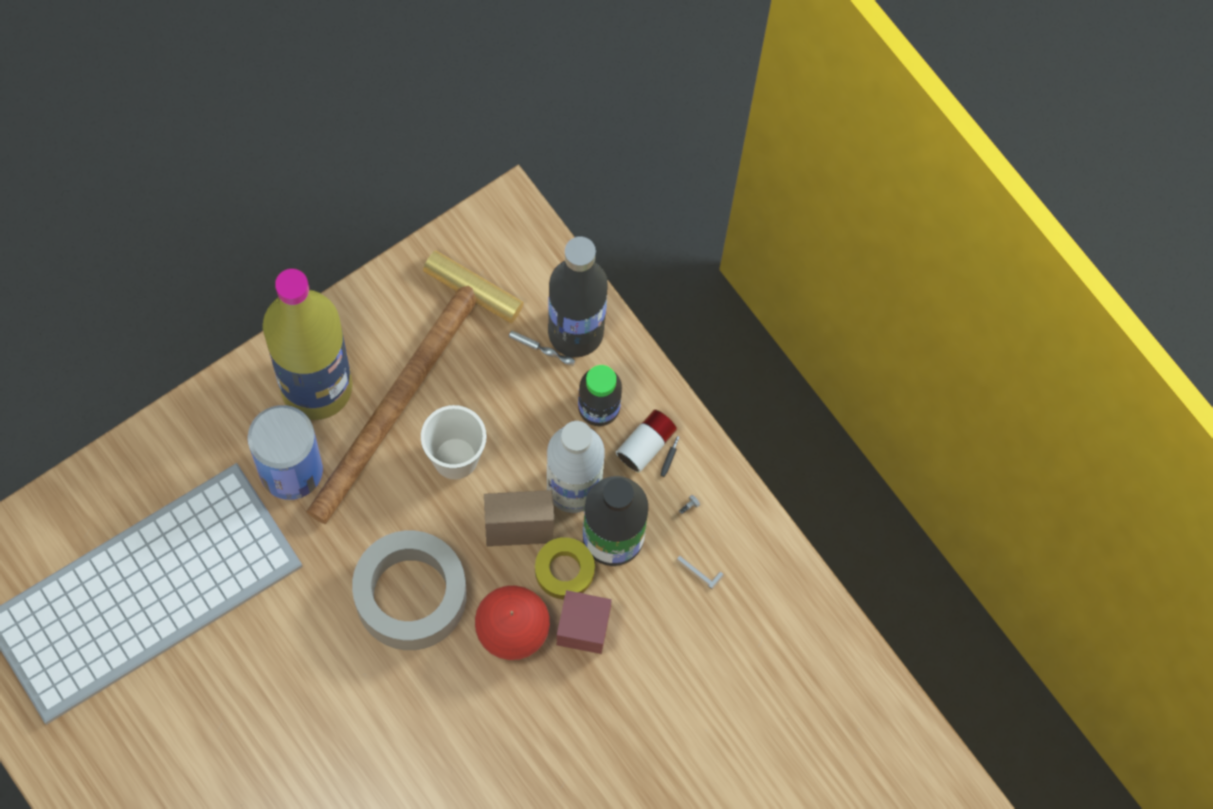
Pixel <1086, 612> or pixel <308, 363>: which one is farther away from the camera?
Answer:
Pixel <1086, 612>
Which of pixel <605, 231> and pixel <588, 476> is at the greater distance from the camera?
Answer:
Pixel <605, 231>
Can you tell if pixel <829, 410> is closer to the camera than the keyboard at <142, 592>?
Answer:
No
